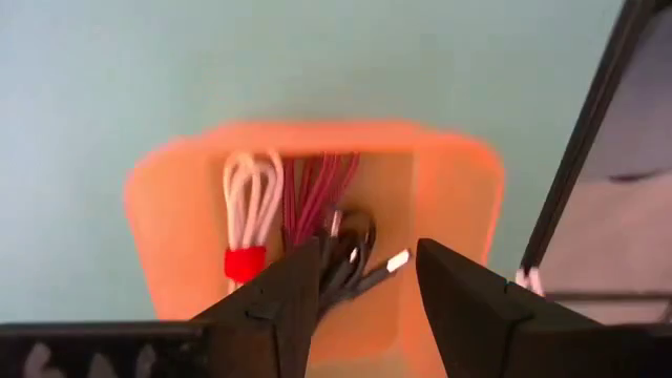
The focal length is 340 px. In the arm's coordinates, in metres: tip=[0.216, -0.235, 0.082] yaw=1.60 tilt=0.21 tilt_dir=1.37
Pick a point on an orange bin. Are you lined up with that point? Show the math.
Orange bin: pixel (314, 167)
Going straight down, the gripper lands at: (327, 169)
Error right in the picture ≈ -0.007 m
Error up in the picture ≈ 0.000 m
Picture right, in the arm's axes = (cos(yaw), sin(yaw)) = (cos(1.60), sin(1.60)) = (-0.029, 1.000)
Picture up, in the arm's axes = (-sin(yaw), cos(yaw)) = (-1.000, -0.029)
Move = error right × picture right + error up × picture up = -0.007 × (-0.029, 1.000) + 0.000 × (-1.000, -0.029) = (0.000, -0.007) m
New position = tip + move = (0.216, -0.235) + (0.000, -0.007) = (0.216, -0.242) m
Distance to move = √(0.000² + (-0.007)²) = 0.007 m
Lined up (within 0.02 m)? 0.007 < 0.02, so yes
